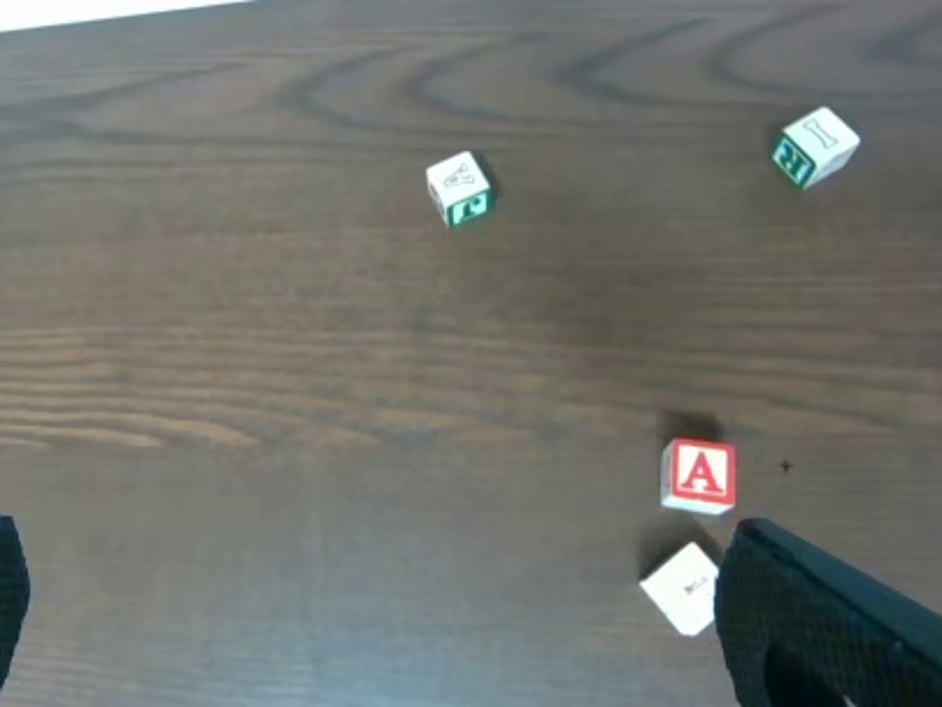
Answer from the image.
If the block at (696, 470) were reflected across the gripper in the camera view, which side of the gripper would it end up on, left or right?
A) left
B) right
A
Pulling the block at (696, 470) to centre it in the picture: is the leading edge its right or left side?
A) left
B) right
A
